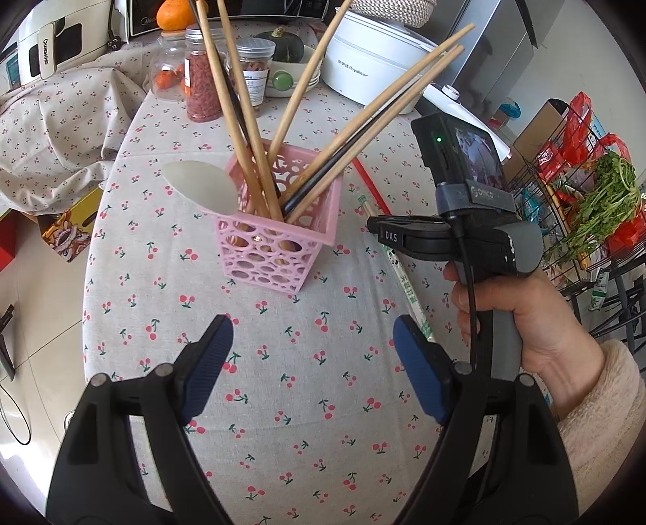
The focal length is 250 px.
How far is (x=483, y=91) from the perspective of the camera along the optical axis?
0.565 metres

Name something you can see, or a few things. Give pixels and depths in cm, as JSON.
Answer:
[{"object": "pink basket", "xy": [279, 246], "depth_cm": 15.5}, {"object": "pale spoon", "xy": [200, 186], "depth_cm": 10.0}]

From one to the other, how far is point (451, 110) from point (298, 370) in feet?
1.550

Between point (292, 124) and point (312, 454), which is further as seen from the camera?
point (292, 124)

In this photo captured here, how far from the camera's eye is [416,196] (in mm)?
329

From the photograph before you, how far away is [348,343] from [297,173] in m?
0.150

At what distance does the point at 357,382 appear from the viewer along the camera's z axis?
0.194m

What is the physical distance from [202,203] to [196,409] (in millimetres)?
82

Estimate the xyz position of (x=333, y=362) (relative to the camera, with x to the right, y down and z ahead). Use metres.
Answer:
(0.018, 0.093, 0.199)

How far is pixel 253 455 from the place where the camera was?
14.4cm

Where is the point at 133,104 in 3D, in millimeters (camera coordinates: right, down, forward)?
(-372, -312, 346)

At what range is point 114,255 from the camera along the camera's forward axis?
189 mm

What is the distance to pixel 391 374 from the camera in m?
0.202

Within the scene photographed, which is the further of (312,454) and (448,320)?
(448,320)

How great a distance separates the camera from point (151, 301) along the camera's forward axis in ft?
0.603

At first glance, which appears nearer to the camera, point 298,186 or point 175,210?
point 298,186

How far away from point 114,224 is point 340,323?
25.6 cm

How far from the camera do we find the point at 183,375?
6.6cm
